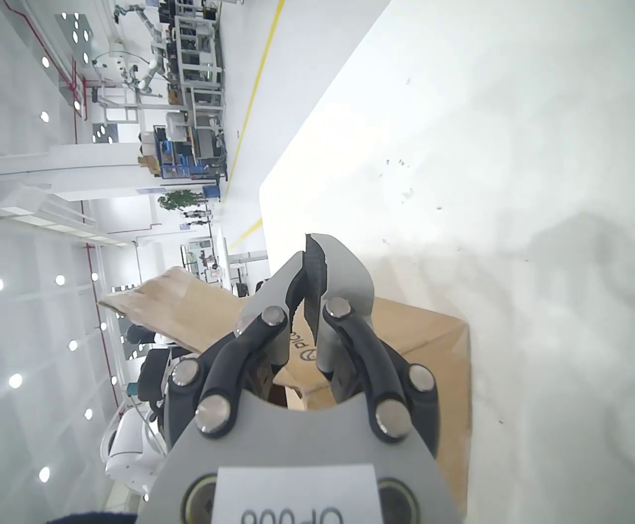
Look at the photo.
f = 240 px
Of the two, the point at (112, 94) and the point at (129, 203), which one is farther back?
The point at (129, 203) is the farther one.

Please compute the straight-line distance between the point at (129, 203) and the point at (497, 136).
Approximately 804 centimetres.

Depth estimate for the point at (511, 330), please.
Looks like 17 centimetres.

